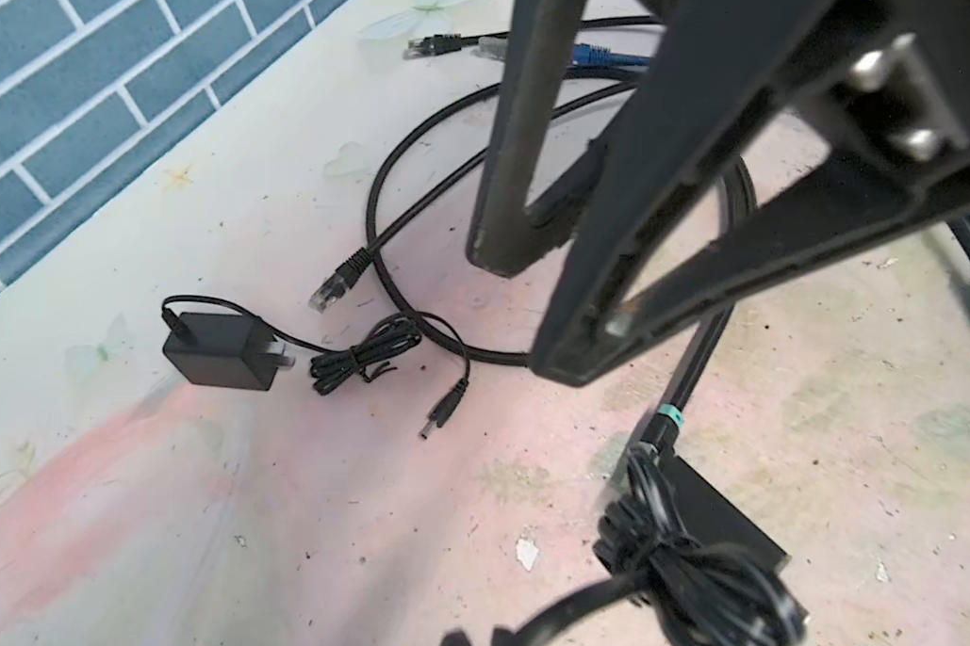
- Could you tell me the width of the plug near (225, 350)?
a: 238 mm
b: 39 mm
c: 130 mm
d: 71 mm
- b
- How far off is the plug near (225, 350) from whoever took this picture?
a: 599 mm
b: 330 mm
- b
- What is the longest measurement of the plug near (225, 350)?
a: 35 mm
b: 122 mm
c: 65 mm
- c
